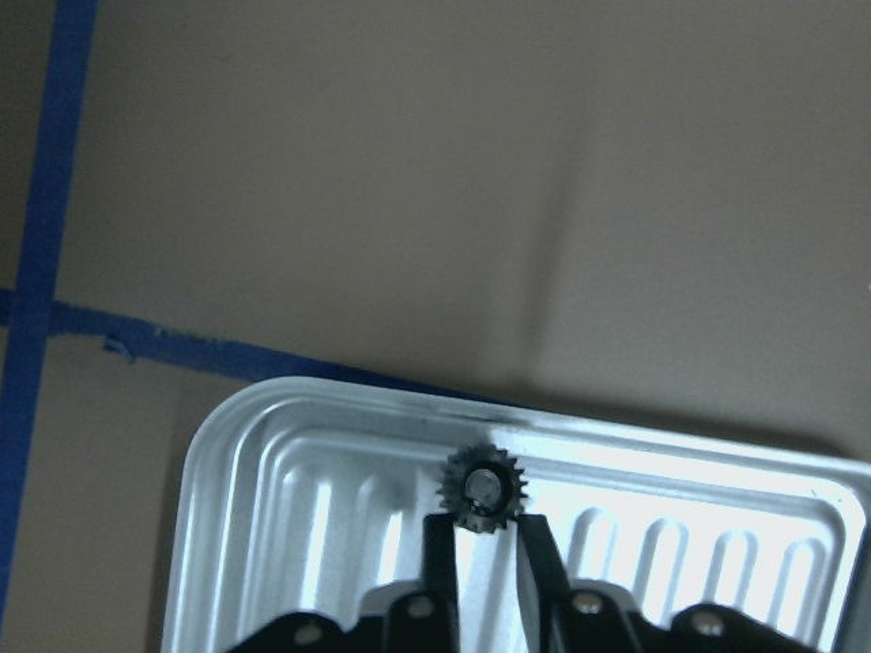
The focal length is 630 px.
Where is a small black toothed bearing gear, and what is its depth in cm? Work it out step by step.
Location: (482, 486)
Edges: (471, 529), (495, 448)
Apparent size = sqrt((495 - 471)^2 + (529 - 448)^2) = 84 px
Actual size: about 2.1 cm
Depth = focal length * actual size / apparent size = 630 * 2.1 / 84 = 15.8 cm
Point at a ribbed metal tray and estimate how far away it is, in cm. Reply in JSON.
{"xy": [313, 475], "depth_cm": 17.1}
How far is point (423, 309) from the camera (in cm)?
17.0
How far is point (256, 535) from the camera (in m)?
0.172
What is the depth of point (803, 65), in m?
0.166
